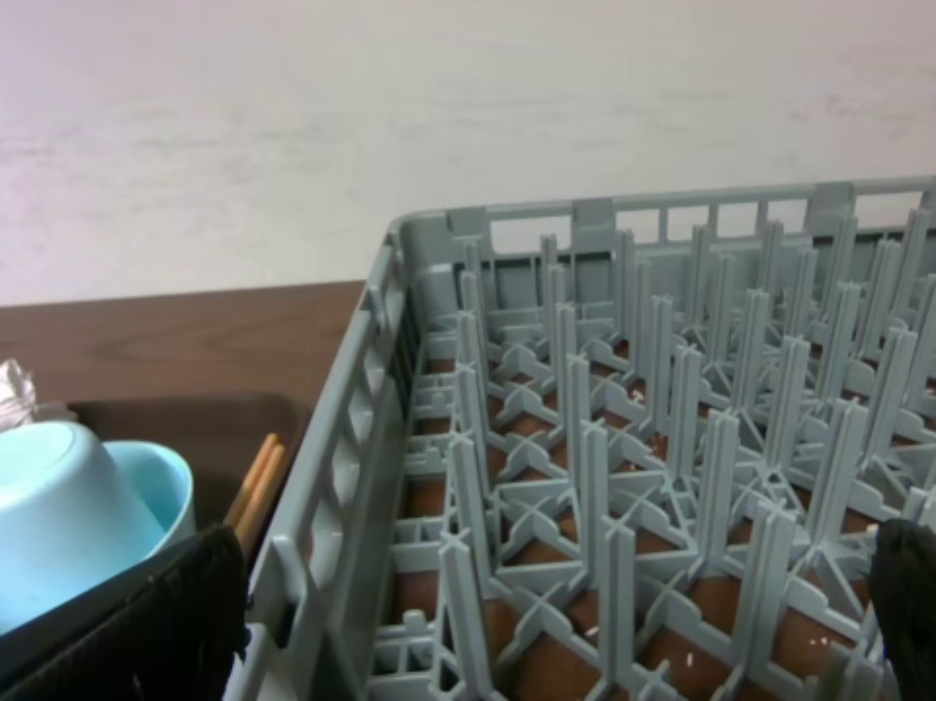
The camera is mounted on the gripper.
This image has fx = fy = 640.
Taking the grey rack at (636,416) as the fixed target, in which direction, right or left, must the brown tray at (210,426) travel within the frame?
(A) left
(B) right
(B)
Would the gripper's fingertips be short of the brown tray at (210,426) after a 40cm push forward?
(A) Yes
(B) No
(B)
